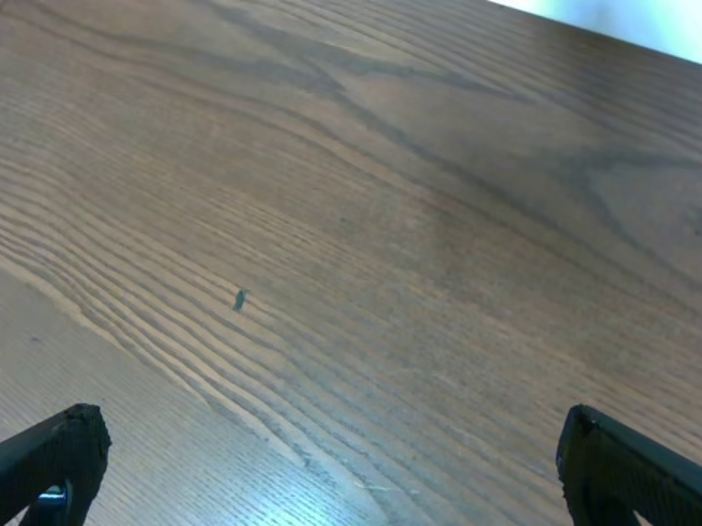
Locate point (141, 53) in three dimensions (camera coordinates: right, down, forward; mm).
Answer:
(-182, -182, 400)

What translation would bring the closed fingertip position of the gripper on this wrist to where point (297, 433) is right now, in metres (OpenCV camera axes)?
(-0.029, 0.078, 0.215)

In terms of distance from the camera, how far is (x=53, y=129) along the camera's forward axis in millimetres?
395

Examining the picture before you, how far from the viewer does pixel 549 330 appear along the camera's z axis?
303 millimetres

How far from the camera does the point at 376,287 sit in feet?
1.065

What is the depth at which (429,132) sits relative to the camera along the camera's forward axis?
1.132ft

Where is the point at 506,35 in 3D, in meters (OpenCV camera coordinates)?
(0.114, -0.167, 0.355)

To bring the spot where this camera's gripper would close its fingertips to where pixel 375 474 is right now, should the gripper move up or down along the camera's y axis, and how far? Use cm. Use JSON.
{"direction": "down", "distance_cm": 9.8}

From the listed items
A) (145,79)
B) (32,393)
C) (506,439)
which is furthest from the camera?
(145,79)

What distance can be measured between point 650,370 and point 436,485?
0.145 meters

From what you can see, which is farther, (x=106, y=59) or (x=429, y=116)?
(x=106, y=59)

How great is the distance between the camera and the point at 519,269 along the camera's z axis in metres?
0.314

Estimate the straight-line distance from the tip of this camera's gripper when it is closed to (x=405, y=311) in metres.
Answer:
0.227

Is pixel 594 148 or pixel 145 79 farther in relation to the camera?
pixel 145 79

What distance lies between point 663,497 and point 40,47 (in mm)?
534

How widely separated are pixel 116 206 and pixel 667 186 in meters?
0.394

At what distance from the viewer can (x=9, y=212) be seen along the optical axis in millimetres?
382

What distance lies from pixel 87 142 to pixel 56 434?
0.378 metres

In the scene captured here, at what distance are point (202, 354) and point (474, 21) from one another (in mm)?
318

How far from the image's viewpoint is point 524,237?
12.55 inches

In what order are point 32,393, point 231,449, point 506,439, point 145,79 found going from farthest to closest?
point 145,79
point 32,393
point 231,449
point 506,439

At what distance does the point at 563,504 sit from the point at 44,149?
468 mm

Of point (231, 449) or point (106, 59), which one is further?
point (106, 59)

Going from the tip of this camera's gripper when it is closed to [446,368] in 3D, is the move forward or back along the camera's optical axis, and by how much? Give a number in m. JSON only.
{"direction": "forward", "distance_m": 0.211}

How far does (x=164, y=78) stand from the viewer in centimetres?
39.0

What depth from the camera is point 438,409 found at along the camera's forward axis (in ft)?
0.988

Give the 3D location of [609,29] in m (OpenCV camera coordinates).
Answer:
(0.182, -0.165, 0.344)
